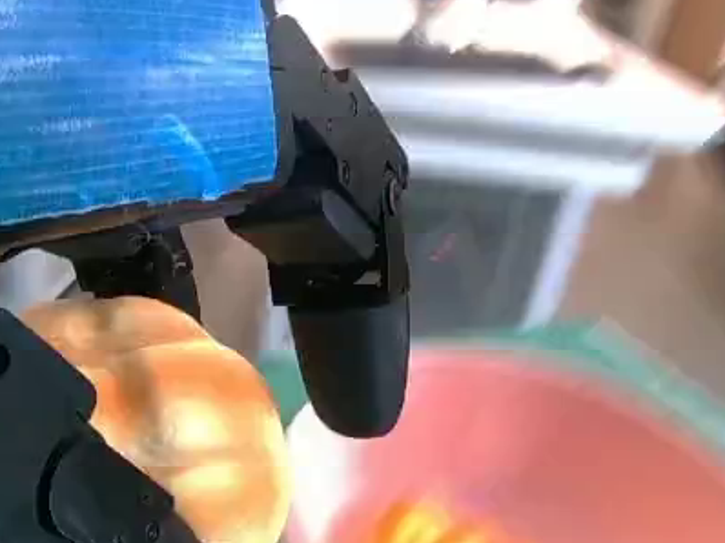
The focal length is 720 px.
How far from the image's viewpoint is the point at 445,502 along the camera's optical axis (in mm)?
345

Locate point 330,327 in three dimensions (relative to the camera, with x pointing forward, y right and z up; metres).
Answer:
(0.149, -0.007, -0.012)

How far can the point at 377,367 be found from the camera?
153 mm

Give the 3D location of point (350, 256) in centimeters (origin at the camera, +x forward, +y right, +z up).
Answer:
(13.3, -0.3, 0.3)

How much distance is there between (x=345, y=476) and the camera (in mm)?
313

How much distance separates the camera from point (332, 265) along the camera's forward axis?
13.8cm

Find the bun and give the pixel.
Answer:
[217, 465]

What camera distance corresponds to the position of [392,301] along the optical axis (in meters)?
0.146

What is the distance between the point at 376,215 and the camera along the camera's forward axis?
133 mm

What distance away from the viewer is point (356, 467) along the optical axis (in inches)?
12.58

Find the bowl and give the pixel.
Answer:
[718,529]

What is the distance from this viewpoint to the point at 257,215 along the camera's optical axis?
0.121 meters
